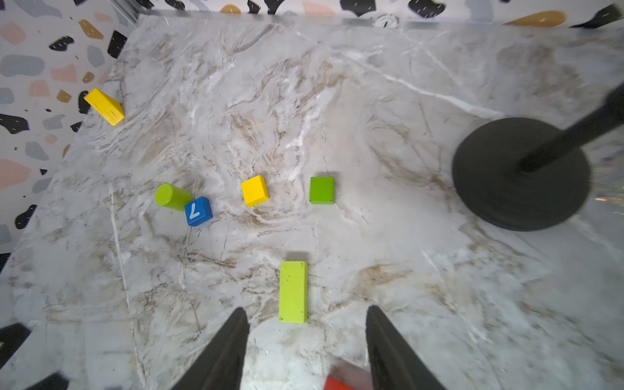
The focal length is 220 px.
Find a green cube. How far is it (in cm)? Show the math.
Position in the image: (321, 184)
Edges: (321, 177), (321, 203)
Apparent span = 203 - 177 = 26 px
True span ~ 3.1 cm
Distance from the camera = focal length * true span / apparent span = 220 * 3.1 / 26 = 26.2 cm
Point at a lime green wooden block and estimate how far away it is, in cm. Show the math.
Position in the image: (293, 274)
Edges: (279, 292), (306, 292)
Apparent span = 306 - 279 = 27 px
True span ~ 3.1 cm
Distance from the camera = focal length * true span / apparent span = 220 * 3.1 / 27 = 25.3 cm
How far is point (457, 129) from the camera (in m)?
0.26
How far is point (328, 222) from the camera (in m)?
0.27
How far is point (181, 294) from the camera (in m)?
0.29
